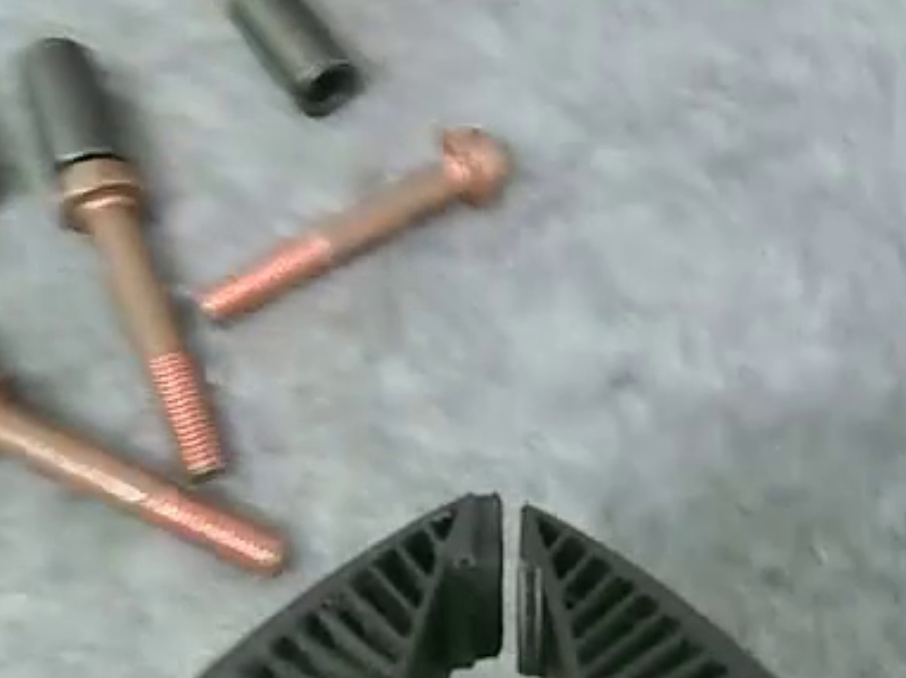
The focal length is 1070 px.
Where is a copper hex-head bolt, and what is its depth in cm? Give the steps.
Pixel: (470, 174)
Endpoints: (254, 263), (505, 149)
Apparent size = sqrt((505 - 254)^2 + (263 - 149)^2) = 276 px
Real size: about 6.2 cm
Distance = focal length * real size / apparent size = 1070 * 6.2 / 276 = 24.0 cm
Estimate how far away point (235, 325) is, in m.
0.239
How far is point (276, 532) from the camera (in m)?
0.221
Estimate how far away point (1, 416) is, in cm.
21.2
